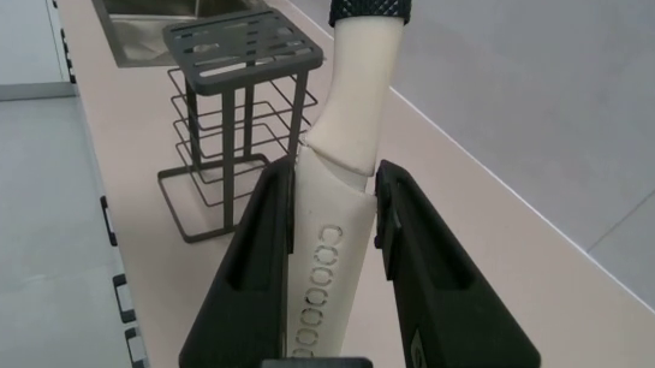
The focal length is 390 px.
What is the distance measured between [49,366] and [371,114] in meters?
1.201

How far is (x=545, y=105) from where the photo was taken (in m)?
0.571

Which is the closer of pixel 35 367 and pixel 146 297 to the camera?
pixel 146 297

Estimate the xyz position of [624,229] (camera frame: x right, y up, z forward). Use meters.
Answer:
(0.384, -0.058, 0.524)

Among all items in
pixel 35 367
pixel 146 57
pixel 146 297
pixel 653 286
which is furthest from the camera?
pixel 35 367

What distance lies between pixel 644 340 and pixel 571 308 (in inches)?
3.11

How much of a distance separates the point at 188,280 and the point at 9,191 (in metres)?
1.301

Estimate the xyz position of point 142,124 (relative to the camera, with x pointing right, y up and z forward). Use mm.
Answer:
(-259, 83, 537)

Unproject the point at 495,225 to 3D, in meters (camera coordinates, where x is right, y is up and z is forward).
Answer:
(0.224, -0.056, 0.534)

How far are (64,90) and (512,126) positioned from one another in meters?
1.809

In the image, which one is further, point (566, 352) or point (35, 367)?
point (35, 367)

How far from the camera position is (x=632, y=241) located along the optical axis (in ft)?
1.701

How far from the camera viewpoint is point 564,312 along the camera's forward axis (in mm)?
455

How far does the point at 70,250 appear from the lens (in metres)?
1.158

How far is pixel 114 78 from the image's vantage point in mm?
599

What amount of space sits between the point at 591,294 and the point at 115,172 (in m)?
0.593

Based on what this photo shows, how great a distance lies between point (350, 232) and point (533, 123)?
0.573 metres

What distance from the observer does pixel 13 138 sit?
1443 mm

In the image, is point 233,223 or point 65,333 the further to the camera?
point 65,333

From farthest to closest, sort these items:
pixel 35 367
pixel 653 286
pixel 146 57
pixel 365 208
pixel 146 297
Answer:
pixel 35 367
pixel 146 57
pixel 653 286
pixel 146 297
pixel 365 208

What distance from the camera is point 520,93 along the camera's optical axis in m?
0.594

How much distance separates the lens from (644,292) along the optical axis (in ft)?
1.668

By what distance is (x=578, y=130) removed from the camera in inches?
21.34
